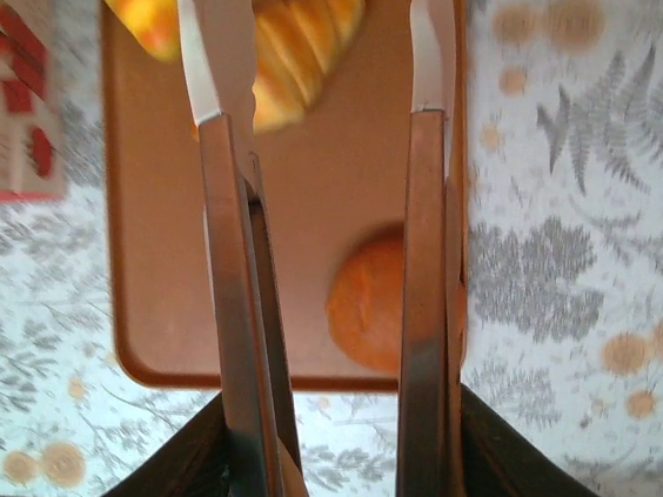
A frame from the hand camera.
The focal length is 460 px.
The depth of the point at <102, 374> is 37 cm.
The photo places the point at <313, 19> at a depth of 30 cm.
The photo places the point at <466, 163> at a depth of 32 cm.
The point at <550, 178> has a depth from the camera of 33 cm.
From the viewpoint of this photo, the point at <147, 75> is 35 cm away.
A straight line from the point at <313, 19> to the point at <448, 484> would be 30 cm long.
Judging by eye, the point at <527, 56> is 32 cm from the camera.
